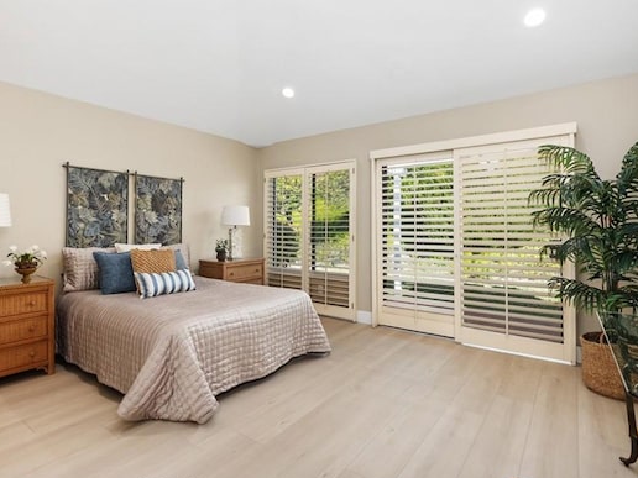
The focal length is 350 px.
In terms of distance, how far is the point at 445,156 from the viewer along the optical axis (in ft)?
12.7

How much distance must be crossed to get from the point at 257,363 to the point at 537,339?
2.55 m

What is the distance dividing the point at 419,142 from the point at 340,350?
7.94 feet

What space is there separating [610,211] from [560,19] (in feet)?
4.67

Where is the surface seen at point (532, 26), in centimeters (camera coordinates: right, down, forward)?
(157, -158, 270)

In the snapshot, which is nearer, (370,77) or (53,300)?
(53,300)

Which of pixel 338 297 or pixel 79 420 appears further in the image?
pixel 338 297

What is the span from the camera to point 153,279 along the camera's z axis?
2984 mm

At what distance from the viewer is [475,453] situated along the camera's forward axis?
1.93m

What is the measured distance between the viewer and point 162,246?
403cm

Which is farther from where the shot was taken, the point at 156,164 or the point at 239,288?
the point at 156,164

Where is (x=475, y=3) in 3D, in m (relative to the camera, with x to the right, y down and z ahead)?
(1.10, -1.67, 2.55)

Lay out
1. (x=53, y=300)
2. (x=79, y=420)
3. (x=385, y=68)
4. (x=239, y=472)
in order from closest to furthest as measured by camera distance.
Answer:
(x=239, y=472) → (x=79, y=420) → (x=53, y=300) → (x=385, y=68)

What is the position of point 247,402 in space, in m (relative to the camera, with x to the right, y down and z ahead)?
(-0.49, 1.11, 2.39)

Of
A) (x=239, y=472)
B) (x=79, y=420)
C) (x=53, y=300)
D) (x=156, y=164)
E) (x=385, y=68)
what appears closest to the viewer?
(x=239, y=472)

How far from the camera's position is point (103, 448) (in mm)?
1820

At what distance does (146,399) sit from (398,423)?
60.0 inches

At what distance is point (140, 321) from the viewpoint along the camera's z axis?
2327mm

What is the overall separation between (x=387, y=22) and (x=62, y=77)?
2841mm

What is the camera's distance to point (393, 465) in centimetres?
181

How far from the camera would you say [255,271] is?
186 inches

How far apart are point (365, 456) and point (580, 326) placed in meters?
2.50

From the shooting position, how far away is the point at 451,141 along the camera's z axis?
3752 millimetres
